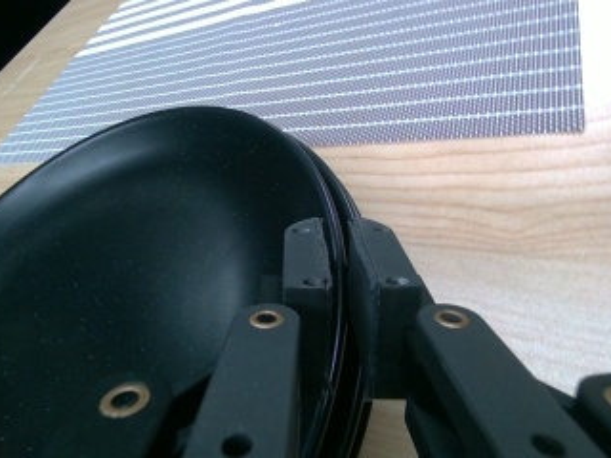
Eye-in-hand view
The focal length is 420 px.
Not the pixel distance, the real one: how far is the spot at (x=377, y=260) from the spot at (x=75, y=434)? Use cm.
~5.6 centimetres.
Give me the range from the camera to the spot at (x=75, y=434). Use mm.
~48 millimetres.
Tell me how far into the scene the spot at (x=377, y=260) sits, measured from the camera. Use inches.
~3.2 inches.
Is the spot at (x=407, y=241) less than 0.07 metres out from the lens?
No.
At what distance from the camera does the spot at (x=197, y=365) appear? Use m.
~0.140 metres.
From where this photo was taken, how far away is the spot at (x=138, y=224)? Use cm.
~19.3 centimetres.
